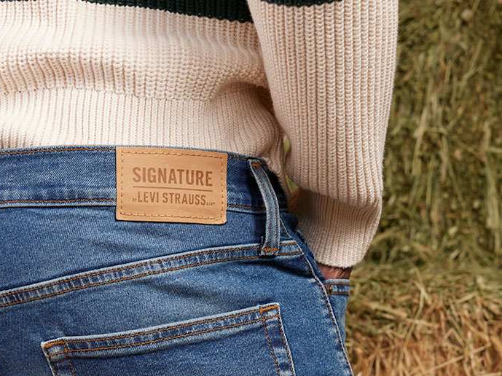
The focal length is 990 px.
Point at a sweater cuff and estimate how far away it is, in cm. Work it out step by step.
Position in the image: (336, 229)
Opposite edges: (299, 205), (369, 246)
Size in the image = √((369 - 299)² + (246 - 205)²) = 81 px
Actual size ≈ 6.7 cm
Distance = focal length × actual size / size in the image = 990 × 6.7 / 81 = 81.9 cm
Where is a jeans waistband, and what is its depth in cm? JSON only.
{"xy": [55, 179], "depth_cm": 65.3}
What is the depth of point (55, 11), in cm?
69.4
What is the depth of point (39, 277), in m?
0.644
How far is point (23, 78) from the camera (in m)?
0.684
